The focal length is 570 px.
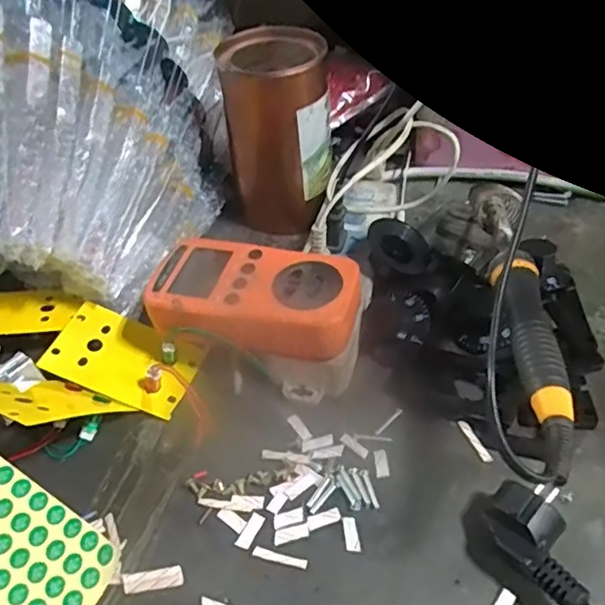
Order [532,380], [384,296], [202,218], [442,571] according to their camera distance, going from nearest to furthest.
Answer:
[532,380] < [442,571] < [384,296] < [202,218]

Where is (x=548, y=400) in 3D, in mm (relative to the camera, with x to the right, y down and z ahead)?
(105, 42, 246)

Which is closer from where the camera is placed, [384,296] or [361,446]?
[361,446]

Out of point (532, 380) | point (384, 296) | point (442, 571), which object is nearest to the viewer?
point (532, 380)

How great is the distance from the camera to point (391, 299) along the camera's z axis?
0.393m

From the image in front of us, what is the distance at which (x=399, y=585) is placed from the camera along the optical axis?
28.6cm

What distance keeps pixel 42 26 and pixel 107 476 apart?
26.7 cm

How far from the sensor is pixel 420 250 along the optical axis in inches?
15.99

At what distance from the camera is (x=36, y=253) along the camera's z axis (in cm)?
35.3

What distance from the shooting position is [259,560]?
11.74 inches

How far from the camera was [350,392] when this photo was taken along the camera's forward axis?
370 millimetres

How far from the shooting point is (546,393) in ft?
0.812

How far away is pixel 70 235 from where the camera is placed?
0.369m

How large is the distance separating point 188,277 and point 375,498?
0.572 ft

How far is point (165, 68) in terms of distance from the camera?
0.426 metres

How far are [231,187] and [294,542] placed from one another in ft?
1.029

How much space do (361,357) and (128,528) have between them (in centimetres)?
17.7

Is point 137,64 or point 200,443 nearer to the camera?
point 200,443

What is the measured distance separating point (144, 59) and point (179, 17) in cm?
12.8

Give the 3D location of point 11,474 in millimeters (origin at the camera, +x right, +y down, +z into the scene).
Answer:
(-155, 91, 306)

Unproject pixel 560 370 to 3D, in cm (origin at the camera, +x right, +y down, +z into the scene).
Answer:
(11.7, 3.1, 25.9)

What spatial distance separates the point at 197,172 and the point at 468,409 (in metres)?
0.285
